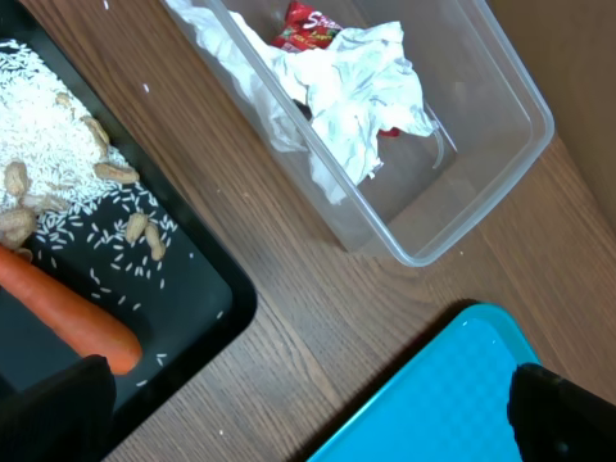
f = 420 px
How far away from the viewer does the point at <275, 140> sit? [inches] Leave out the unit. 13.0
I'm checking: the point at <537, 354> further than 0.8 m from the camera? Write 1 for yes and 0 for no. 0
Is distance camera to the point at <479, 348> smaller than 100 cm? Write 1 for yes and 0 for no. 1
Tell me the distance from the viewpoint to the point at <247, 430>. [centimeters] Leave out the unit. 32.2
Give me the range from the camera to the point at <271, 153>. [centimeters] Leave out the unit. 35.0
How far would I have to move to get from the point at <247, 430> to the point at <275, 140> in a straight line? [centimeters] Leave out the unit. 22.8
